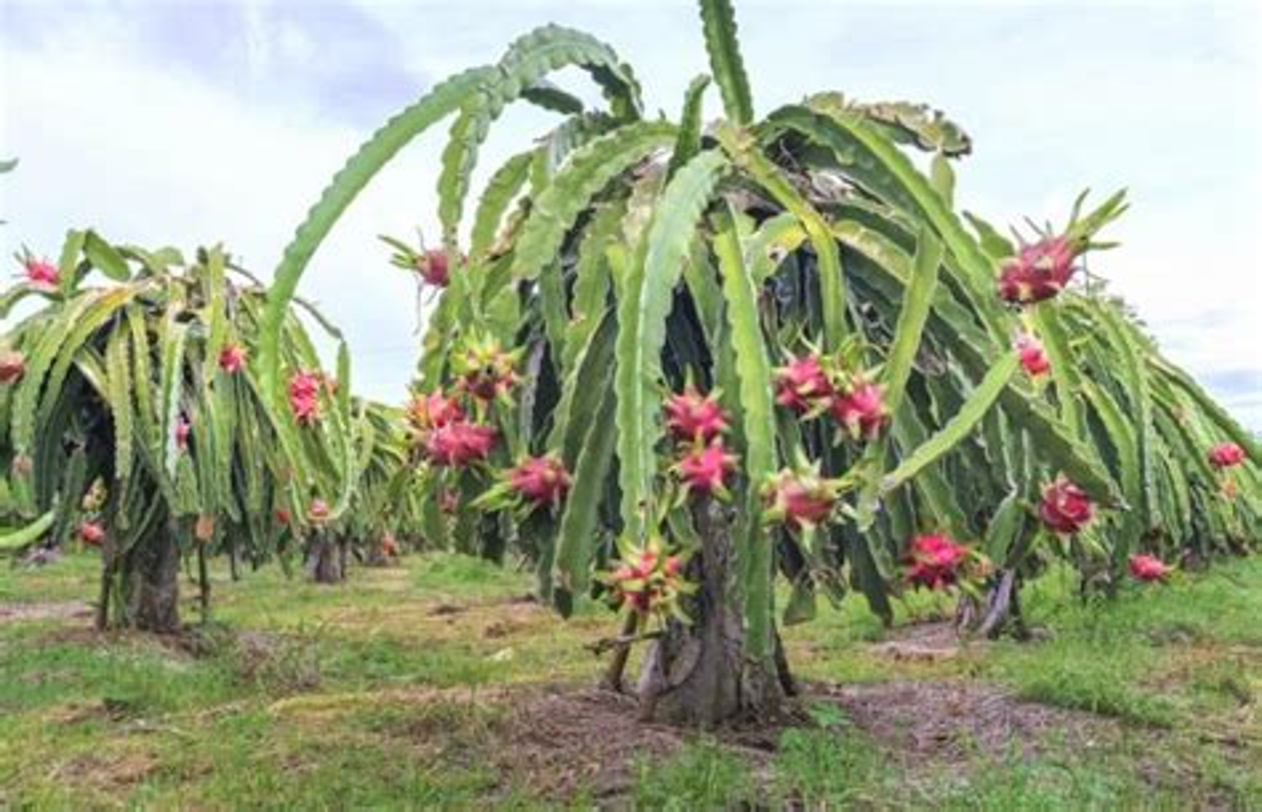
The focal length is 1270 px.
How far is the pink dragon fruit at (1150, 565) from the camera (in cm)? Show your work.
Endpoints: (1128, 566), (1173, 569)
Actual size: about 14.2 cm
Size in the image = sqrt((1173 - 1128)^2 + (569 - 566)^2) = 45 px
Depth = focal length * actual size / size in the image = 1270 * 14.2 / 45 = 400.8 cm
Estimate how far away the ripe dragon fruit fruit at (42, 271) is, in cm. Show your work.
Endpoints: (21, 265), (59, 277)
Actual size: about 21.5 cm
Size in the image = sqrt((59 - 21)^2 + (277 - 265)^2) = 40 px
Depth = focal length * actual size / size in the image = 1270 * 21.5 / 40 = 682.6 cm
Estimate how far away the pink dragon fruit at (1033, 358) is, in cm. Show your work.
Endpoints: (1025, 333), (1040, 376)
Actual size: about 11.4 cm
Size in the image = sqrt((1040 - 1025)^2 + (376 - 333)^2) = 46 px
Depth = focal length * actual size / size in the image = 1270 * 11.4 / 46 = 314.7 cm
